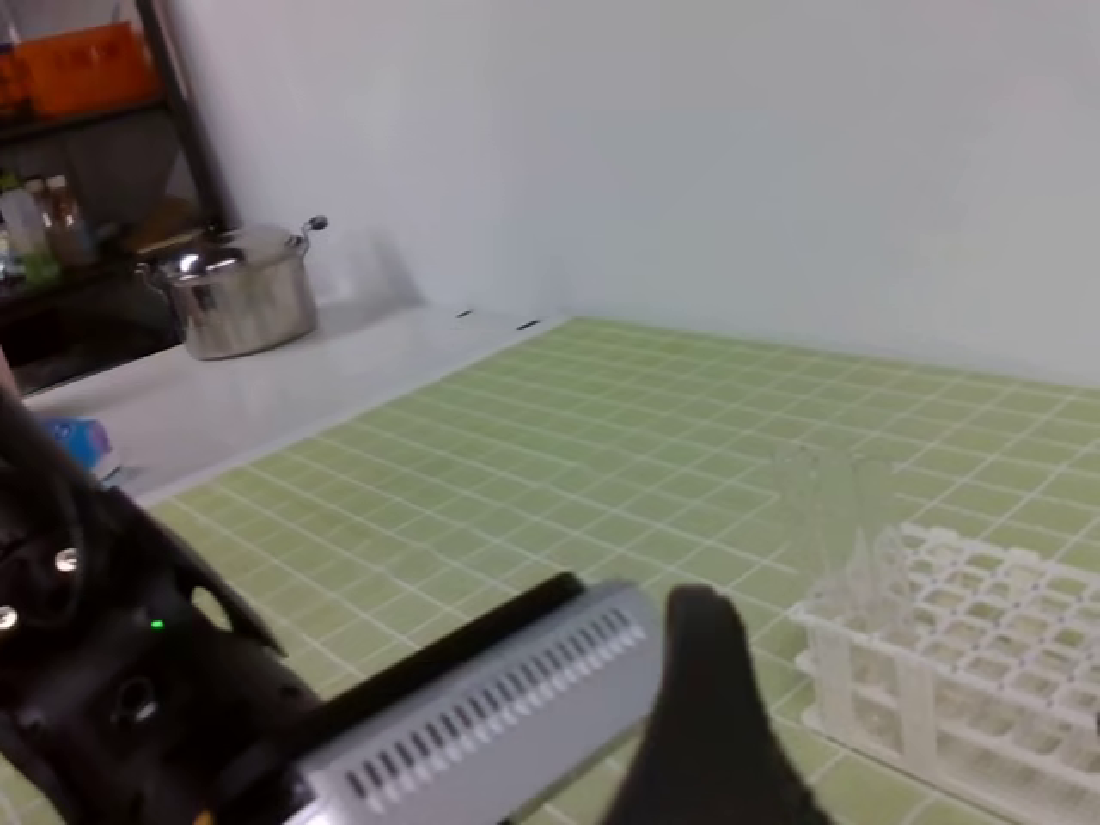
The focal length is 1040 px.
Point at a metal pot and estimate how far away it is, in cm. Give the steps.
Location: (234, 284)
Endpoints: (233, 230), (253, 351)
Size in pixels = sqrt((253 - 233)**2 + (351 - 230)**2) = 123 px
Real size ~ 18.7 cm
Depth = focal length * real size / size in pixels = 1040 * 18.7 / 123 = 158.1 cm
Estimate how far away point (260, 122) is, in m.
1.728
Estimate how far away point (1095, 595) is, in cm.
49.8
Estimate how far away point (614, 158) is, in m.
1.130
